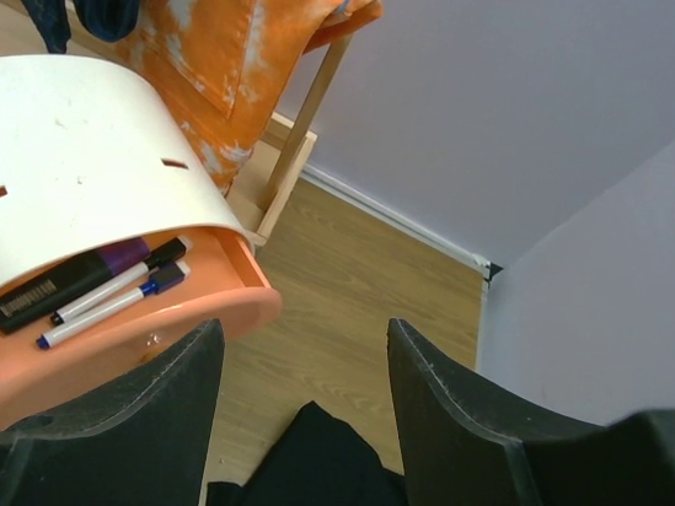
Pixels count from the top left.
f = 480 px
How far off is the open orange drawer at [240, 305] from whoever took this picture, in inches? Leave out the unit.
11.9
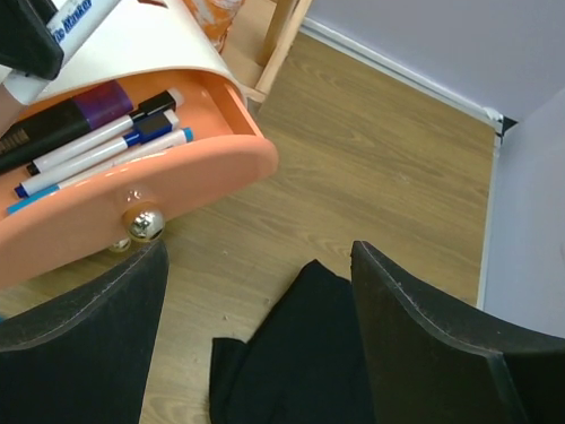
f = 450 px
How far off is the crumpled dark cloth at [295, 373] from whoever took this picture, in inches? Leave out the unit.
16.8
